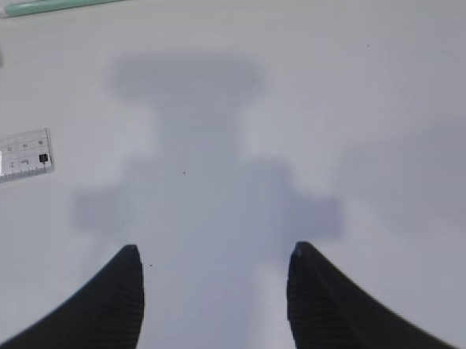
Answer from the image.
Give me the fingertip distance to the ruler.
About 18.8 cm.
